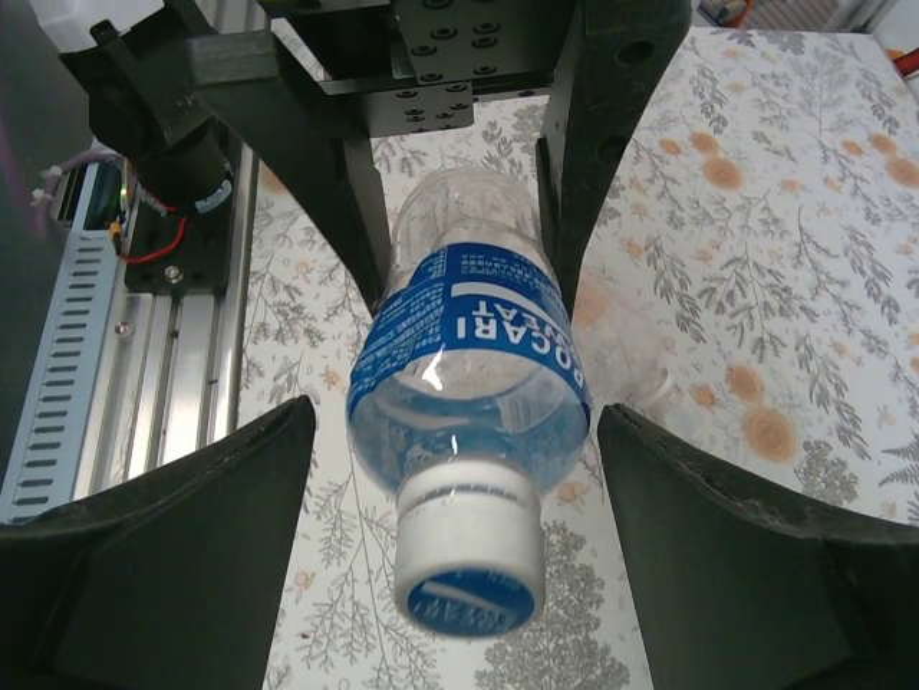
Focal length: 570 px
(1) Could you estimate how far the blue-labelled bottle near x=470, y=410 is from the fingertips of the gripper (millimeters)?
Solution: Around 28 mm to the blue-labelled bottle near x=470, y=410.
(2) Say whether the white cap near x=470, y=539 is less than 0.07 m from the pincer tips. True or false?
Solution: True.
